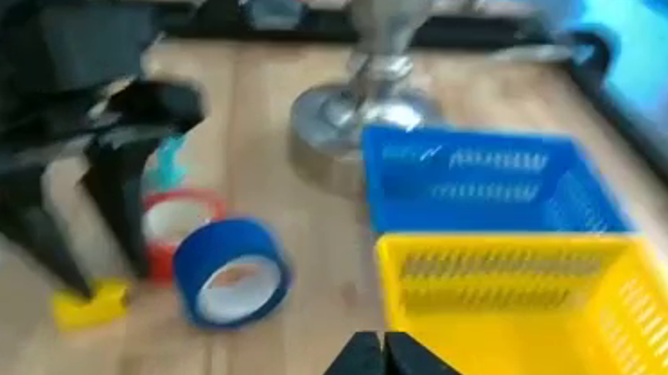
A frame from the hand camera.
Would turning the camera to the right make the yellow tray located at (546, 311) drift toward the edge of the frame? no
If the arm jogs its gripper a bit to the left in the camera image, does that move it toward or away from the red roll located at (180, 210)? toward
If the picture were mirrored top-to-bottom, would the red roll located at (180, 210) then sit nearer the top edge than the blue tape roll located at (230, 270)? no
